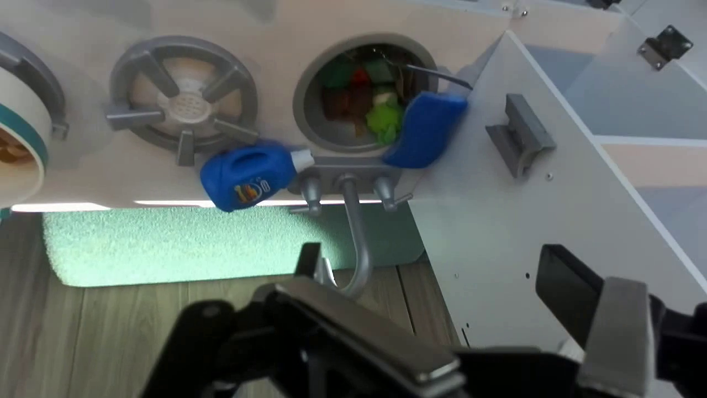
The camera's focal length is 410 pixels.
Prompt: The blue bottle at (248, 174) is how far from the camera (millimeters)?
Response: Maybe 418 mm.

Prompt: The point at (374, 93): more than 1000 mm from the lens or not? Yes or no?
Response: no

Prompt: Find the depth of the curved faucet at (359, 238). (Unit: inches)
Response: The curved faucet at (359, 238) sits about 18.5 in away.

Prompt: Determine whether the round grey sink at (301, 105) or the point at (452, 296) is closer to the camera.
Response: Going with the round grey sink at (301, 105).

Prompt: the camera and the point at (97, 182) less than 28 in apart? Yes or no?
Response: yes

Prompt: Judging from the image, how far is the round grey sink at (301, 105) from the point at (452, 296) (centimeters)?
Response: That's roughly 29.6 cm.

